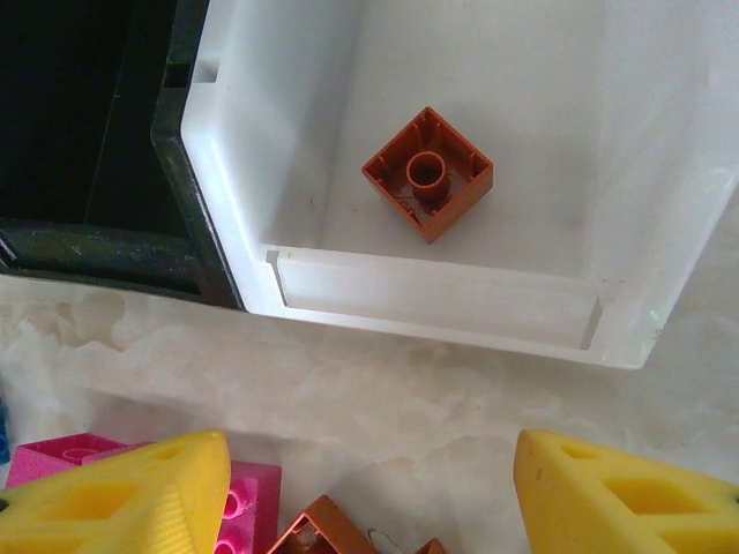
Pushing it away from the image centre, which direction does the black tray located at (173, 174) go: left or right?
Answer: left
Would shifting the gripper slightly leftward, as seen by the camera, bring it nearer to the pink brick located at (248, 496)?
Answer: yes
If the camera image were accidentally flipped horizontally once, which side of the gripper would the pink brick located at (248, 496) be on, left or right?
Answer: right
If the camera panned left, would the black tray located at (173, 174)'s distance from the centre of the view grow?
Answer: no
